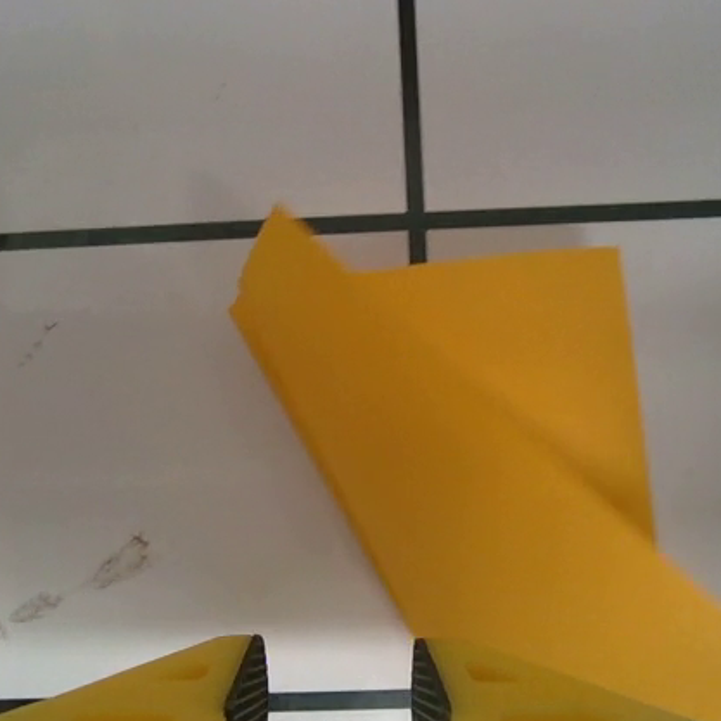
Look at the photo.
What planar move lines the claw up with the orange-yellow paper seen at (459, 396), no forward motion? Right by 24 mm, up by 16 mm.
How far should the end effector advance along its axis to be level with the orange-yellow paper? Roughly 54 mm.
